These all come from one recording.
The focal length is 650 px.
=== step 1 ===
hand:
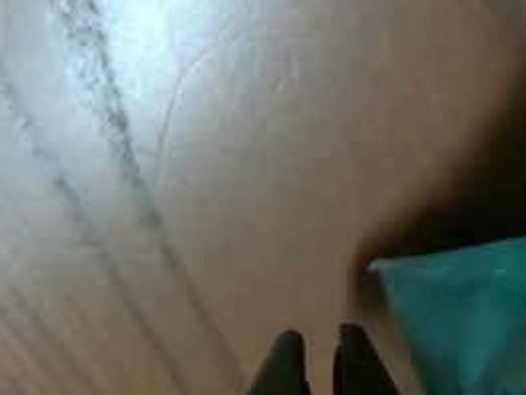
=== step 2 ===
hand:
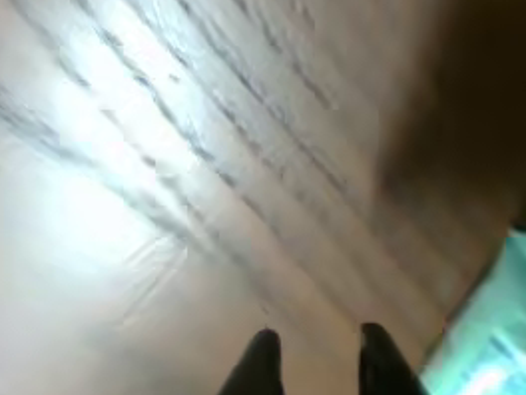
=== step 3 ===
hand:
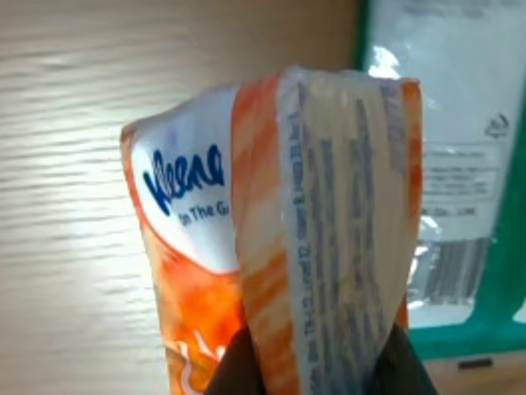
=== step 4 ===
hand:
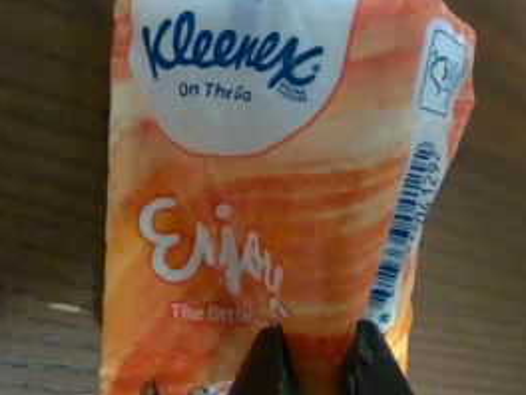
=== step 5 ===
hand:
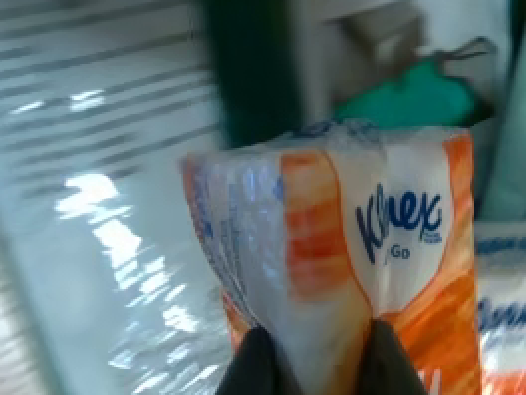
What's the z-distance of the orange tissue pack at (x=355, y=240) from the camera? roughly 0.087 m
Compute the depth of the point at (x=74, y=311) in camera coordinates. roughly 0.151 m
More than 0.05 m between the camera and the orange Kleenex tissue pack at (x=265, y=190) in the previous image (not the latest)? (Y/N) Y
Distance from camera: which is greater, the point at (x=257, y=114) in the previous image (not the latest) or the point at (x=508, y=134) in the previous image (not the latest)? the point at (x=508, y=134) in the previous image (not the latest)
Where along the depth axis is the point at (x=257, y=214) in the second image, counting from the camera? roughly 0.122 m
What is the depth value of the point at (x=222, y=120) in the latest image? roughly 0.139 m
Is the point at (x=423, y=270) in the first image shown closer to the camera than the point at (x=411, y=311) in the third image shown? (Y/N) Y
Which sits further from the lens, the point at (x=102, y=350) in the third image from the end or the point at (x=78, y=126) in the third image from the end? the point at (x=102, y=350) in the third image from the end
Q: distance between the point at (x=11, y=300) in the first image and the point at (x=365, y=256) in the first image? roughly 0.074 m
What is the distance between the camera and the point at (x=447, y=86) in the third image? roughly 0.195 m
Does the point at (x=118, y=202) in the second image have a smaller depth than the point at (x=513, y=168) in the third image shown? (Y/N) Y
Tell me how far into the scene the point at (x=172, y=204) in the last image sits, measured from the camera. roughly 0.145 m
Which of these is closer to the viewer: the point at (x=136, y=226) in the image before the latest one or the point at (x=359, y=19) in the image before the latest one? the point at (x=359, y=19) in the image before the latest one
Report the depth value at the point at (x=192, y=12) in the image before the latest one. roughly 0.093 m
